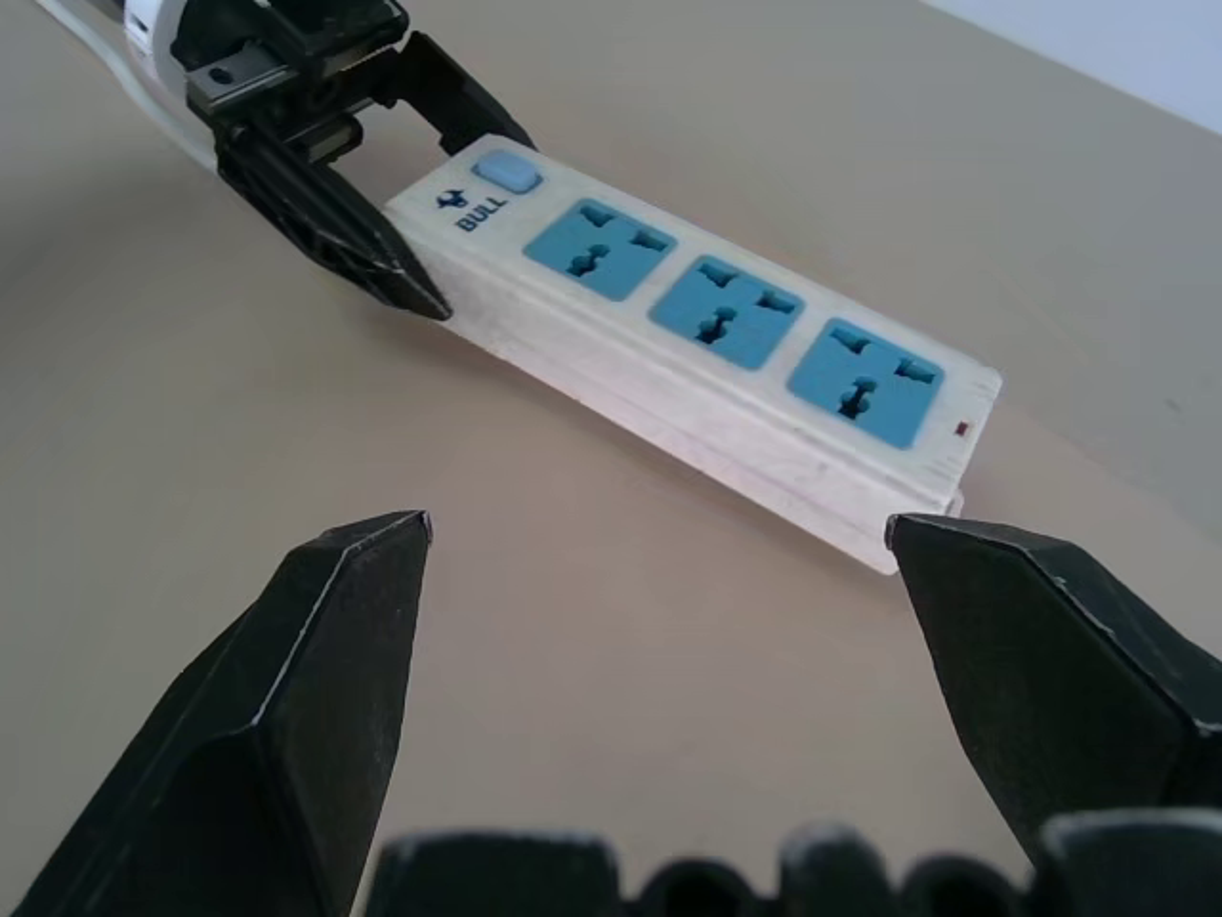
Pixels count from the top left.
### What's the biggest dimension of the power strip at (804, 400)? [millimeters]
191 millimeters

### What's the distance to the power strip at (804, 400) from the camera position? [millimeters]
215 millimeters

